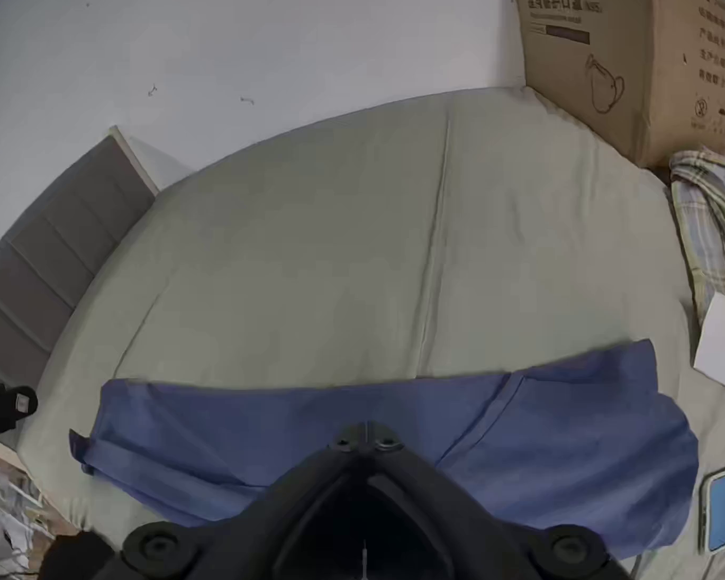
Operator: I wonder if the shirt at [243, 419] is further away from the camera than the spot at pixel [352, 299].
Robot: no
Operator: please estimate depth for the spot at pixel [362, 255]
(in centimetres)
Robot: Somewhere near 38.2 centimetres.
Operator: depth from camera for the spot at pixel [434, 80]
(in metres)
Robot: The depth is 0.785 metres.
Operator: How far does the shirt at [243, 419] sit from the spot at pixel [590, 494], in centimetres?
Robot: That's roughly 31.5 centimetres.
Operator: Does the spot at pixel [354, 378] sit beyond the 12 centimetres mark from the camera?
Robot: yes
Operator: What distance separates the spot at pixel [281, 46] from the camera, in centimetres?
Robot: It's about 71.5 centimetres away.
